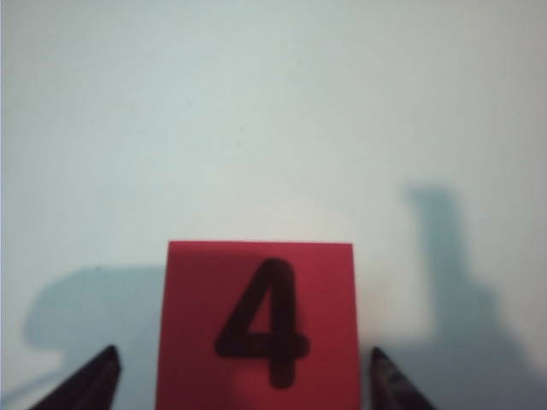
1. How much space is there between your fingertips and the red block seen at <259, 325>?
9 mm
